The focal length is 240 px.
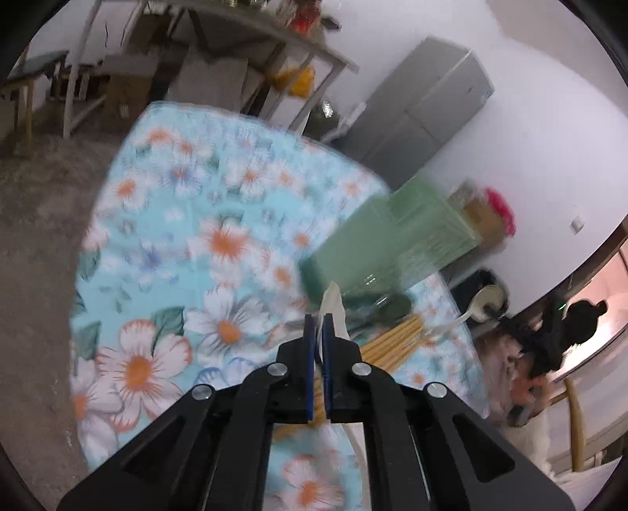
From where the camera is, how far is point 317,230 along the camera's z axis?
29.8 centimetres

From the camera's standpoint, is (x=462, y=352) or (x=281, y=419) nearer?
(x=281, y=419)

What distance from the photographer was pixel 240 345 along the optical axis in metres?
0.160

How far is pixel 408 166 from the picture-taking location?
2104mm

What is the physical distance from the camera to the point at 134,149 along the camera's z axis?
8.11 inches

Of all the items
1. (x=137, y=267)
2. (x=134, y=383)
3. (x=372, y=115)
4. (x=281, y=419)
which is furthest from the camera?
(x=372, y=115)

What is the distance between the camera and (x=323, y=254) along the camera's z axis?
224 mm

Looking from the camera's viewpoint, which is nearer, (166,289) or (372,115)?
(166,289)

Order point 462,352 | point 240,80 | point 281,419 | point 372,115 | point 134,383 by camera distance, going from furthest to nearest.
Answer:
1. point 372,115
2. point 240,80
3. point 462,352
4. point 134,383
5. point 281,419

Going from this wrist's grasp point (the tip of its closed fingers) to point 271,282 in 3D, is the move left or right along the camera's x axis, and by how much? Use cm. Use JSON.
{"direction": "left", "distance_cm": 3.6}

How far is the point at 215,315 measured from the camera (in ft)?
0.510

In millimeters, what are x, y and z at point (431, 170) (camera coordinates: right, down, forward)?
(1195, -972, 2143)

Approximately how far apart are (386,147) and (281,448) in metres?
2.175

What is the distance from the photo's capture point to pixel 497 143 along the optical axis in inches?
60.58

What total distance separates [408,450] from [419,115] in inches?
86.77

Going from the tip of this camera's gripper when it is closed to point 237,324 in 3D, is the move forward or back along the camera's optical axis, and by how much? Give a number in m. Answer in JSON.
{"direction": "forward", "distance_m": 0.035}

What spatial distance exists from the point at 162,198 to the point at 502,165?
2.382 meters

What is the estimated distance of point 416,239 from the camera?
17.1 cm

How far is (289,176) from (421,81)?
6.706 ft

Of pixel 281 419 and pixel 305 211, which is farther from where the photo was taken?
pixel 305 211

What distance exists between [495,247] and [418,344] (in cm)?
186.6

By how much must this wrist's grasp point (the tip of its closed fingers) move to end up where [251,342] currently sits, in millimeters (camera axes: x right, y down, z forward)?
(-46, 22, 37)

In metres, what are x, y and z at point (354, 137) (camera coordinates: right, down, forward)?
(0.379, -1.215, 2.055)

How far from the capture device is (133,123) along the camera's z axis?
784 millimetres

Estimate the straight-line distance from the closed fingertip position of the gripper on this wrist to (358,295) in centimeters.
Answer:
10.9

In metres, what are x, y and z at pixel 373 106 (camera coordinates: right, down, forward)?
(0.557, -1.505, 1.889)

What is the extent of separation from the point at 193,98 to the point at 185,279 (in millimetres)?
1328
